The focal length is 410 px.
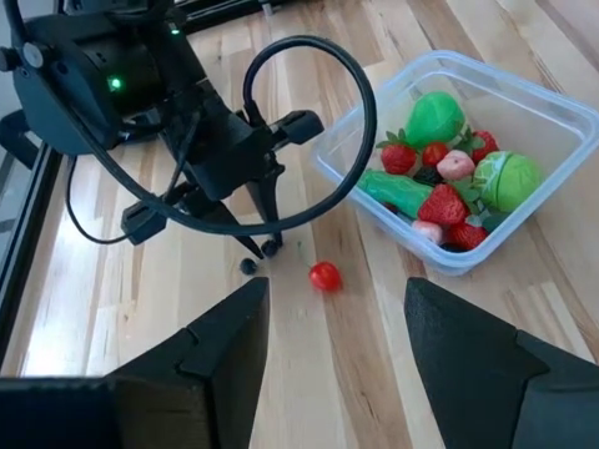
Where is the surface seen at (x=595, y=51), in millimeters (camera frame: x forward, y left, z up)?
(395, -297, 173)

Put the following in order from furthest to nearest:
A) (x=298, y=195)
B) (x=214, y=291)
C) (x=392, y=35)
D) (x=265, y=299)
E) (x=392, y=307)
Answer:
(x=392, y=35) → (x=298, y=195) → (x=214, y=291) → (x=392, y=307) → (x=265, y=299)

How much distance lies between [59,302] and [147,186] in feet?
0.498

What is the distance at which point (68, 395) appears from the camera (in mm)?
35

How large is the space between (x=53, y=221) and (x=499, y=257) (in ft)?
1.560

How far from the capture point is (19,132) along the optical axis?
0.557 m

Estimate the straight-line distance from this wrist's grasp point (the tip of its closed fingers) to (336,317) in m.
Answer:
0.225

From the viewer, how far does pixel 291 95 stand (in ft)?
1.588

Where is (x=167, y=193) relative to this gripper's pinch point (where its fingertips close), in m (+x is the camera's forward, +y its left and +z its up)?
(0.171, 0.103, 0.041)

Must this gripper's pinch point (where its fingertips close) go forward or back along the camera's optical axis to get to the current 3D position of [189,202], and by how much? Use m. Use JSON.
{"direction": "forward", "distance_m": 0.178}

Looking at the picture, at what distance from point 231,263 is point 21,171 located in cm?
207.5

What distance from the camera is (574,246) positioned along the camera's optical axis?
304 millimetres

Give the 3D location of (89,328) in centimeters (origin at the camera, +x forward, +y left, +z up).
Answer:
(38.5, 19.9, -9.9)

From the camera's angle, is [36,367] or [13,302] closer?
[36,367]

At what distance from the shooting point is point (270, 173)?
29.9 centimetres

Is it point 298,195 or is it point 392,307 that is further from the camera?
point 298,195

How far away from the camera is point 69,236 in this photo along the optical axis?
0.457m

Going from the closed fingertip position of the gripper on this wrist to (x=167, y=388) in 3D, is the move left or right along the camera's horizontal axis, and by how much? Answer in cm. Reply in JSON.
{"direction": "left", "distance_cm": 2.7}

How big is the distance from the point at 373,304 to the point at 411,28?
14.04 inches

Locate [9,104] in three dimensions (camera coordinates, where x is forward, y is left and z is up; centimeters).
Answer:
(235.1, 167.1, 69.4)

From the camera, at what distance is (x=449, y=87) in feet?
1.347

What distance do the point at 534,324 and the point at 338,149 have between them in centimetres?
20.7

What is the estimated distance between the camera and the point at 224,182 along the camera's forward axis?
27.5 centimetres

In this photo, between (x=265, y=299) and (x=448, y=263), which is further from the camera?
(x=448, y=263)

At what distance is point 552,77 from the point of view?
1.289ft

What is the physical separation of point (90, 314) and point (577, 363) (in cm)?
41.7

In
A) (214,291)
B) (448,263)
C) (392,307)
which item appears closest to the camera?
(448,263)
